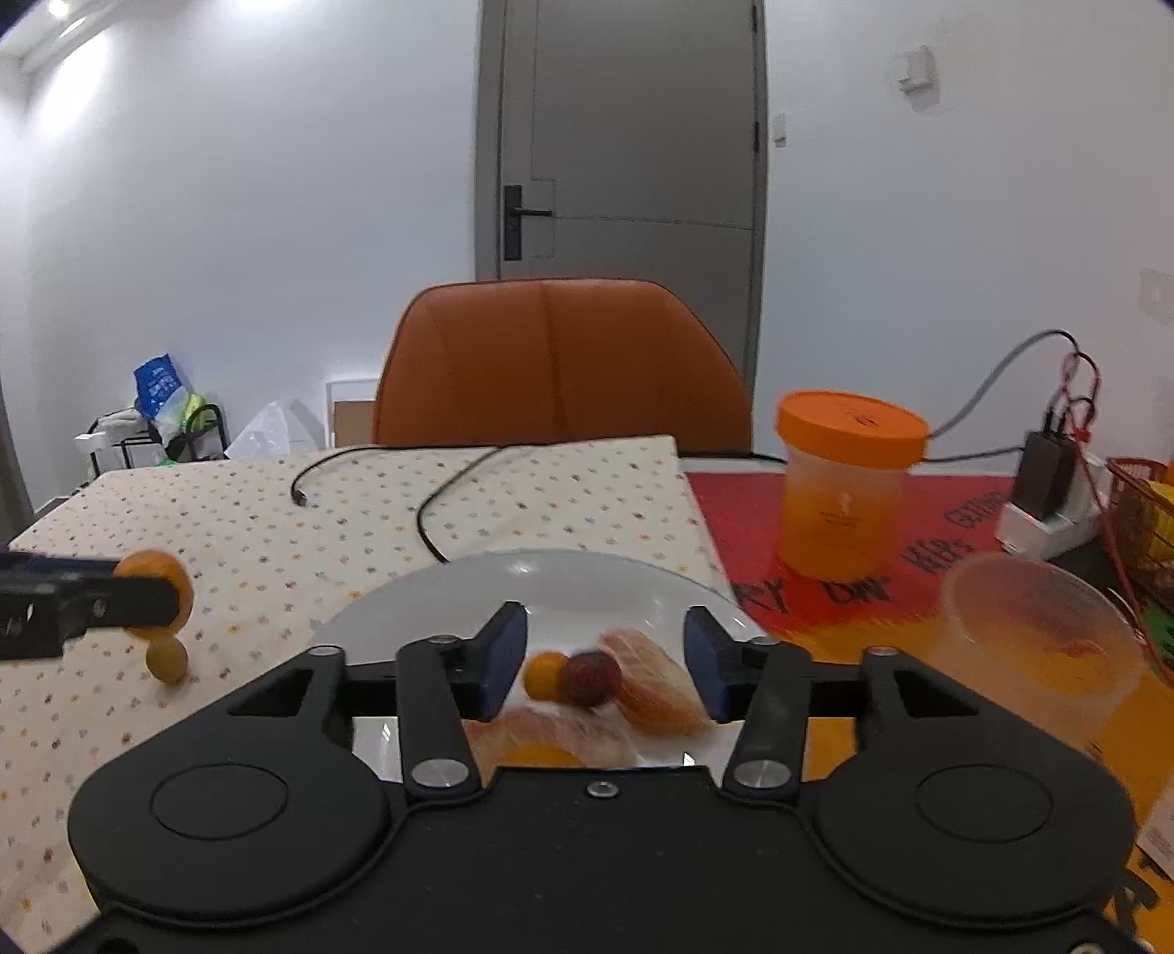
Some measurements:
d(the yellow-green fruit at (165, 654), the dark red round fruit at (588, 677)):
0.223m
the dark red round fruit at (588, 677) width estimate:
0.025m
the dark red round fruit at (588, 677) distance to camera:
0.203m
